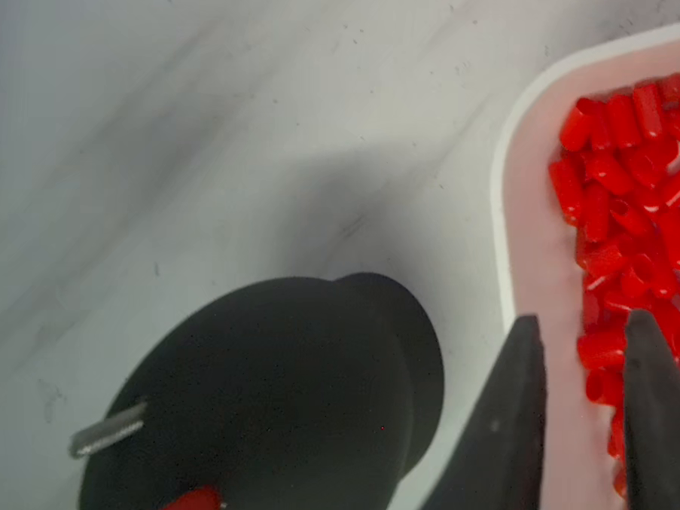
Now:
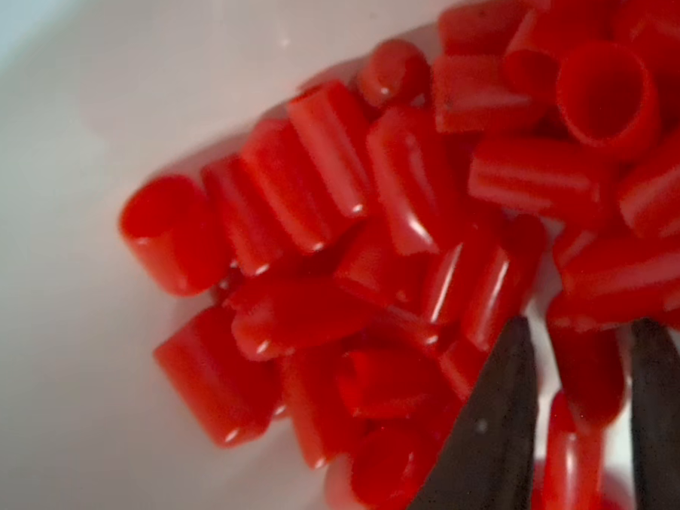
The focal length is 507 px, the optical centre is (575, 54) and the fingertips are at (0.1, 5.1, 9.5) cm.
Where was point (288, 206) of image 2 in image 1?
[622, 126]
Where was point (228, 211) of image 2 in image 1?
[597, 120]
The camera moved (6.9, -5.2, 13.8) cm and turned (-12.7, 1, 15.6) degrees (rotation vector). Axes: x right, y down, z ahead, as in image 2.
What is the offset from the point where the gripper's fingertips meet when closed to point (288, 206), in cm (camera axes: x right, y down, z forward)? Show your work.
Same point in image 1: (622, 126)
Lens distortion: small
Without the rotation = (622, 126) rotated by (12.7, -1, -15.6) degrees = (615, 0)
Disparity in x = 615 − 288 = 327 px
Pixels from centre = 615 − 575 = 40 px
Depth = (focal length × move right − pixels from centre × move ahead) ÷ disparity = (507 × 6.9 − 40 × 13.8) ÷ 327 = (3498.3 − 552) ÷ 327 = 2946.3 ÷ 327 = 9.0 cm
Right of the camera ≈ -5.1 cm
Down from the camera ≈ 2.5 cm
Offset = (right, down, depth) − fingertips = (-5.1, 2.5, 9.0) − (0.1, 5.1, 9.5) = (-5.2, -2.6, -0.5) cm
If I closed now, would that point be between the fingertips? no
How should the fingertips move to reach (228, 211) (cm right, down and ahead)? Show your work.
Same point in image 1: (597, 120)
Lens distortion: small
Without the rotation = (597, 120) rotated by (12.7, -1, -15.6) degrees = (590, 1)
Disparity in x = 590 − 228 = 362 px
Pixels from centre = 590 − 575 = 15 px
Depth = (focal length × move right − pixels from centre × move ahead) ÷ disparity = (507 × 6.9 − 15 × 13.8) ÷ 362 = (3498.3 − 207) ÷ 362 = 3291.3 ÷ 362 = 9.1 cm
Right of the camera ≈ -6.2 cm
Down from the camera ≈ 2.6 cm
Offset = (right, down, depth) − fingertips = (-6.2, 2.6, 9.1) − (0.1, 5.1, 9.5) = (-6.3, -2.5, -0.4) cm
If I closed now, would that point be between the fingertips? no
